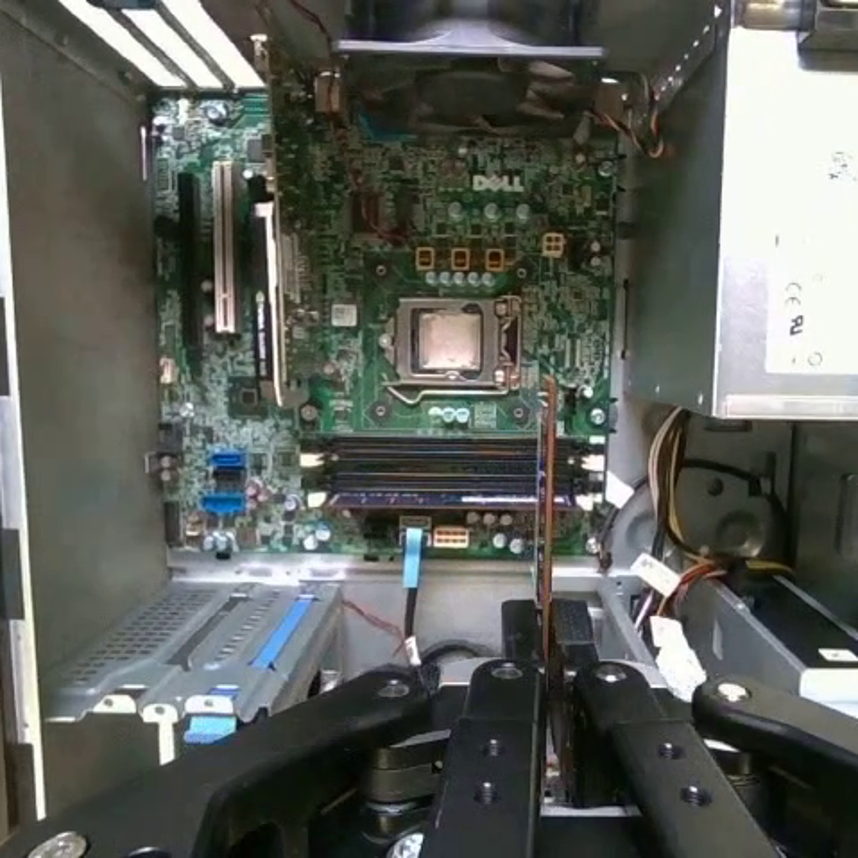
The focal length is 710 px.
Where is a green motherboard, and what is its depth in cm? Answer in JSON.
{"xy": [402, 285], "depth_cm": 37.8}
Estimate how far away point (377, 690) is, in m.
0.111
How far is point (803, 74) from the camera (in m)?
0.232
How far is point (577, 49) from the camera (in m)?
0.231
